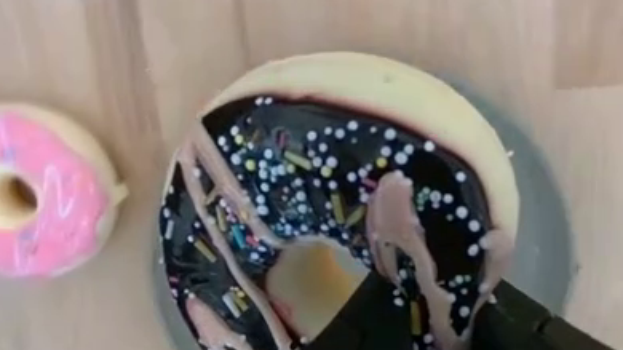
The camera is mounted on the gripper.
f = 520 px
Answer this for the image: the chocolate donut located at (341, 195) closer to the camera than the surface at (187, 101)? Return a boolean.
true

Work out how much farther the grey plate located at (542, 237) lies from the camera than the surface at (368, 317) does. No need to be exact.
~18 cm

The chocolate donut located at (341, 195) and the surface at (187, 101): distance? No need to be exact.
~19 cm

